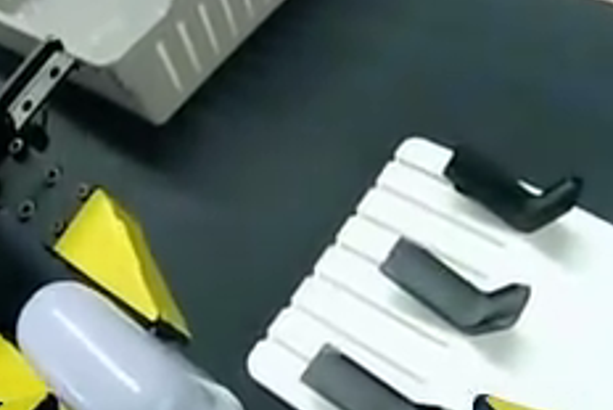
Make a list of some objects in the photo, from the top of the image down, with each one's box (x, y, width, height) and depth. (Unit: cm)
- black handle: [444, 148, 137, 85], 26.2 cm
- black handle: [380, 238, 151, 98], 24.4 cm

